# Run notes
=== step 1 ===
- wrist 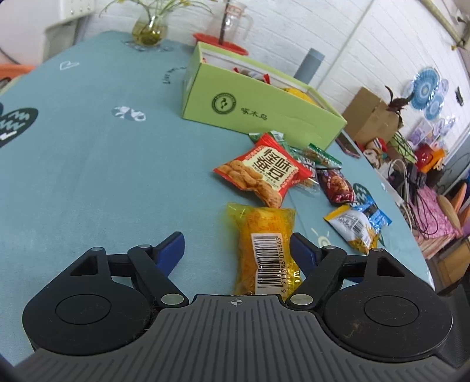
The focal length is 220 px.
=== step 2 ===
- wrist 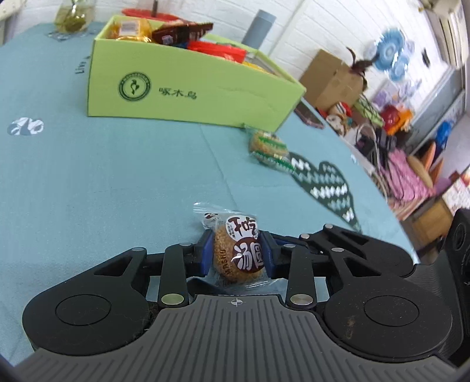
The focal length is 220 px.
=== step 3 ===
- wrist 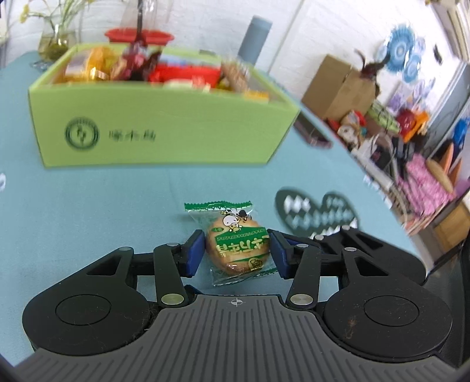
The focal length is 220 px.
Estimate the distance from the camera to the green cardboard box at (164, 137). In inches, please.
Measured from the camera, the green cardboard box at (164, 137) is 7.9 inches away.
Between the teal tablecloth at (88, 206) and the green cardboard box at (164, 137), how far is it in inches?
A string stretched from the green cardboard box at (164, 137) to the teal tablecloth at (88, 206) would measure 3.8 inches.
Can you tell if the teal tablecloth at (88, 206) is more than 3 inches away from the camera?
yes
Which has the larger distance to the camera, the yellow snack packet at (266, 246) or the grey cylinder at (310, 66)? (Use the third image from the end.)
Between the yellow snack packet at (266, 246) and the grey cylinder at (310, 66), the greater distance from the camera belongs to the grey cylinder.
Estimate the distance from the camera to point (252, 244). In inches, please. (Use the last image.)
Relative to the camera, point (252, 244) sits at a depth of 5.4 inches.
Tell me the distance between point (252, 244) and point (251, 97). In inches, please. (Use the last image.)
distance from point (252, 244) to point (251, 97) is roughly 5.5 inches
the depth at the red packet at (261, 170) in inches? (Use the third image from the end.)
From the look of it, the red packet at (261, 170) is 10.0 inches from the camera.
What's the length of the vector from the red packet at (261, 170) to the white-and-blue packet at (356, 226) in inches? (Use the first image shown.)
Measured in 3D, the distance from the red packet at (261, 170) to the white-and-blue packet at (356, 226) is 5.9 inches.
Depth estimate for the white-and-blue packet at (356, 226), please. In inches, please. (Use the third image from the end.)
The distance from the camera to the white-and-blue packet at (356, 226) comes out to 10.3 inches.
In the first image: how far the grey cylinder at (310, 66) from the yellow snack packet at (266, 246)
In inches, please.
distance from the grey cylinder at (310, 66) to the yellow snack packet at (266, 246) is roughly 27.1 inches
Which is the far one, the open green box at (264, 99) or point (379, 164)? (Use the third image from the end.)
As for the open green box at (264, 99) and point (379, 164), the farther away is point (379, 164).
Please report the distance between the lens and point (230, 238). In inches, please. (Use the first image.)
The distance between the lens and point (230, 238) is 7.9 inches.
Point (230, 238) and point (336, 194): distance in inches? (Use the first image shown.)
From point (230, 238) to point (336, 194) it is 7.7 inches.
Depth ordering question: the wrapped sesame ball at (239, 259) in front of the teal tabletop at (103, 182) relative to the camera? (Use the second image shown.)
yes
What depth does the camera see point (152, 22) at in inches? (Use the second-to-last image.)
The depth of point (152, 22) is 9.8 inches.
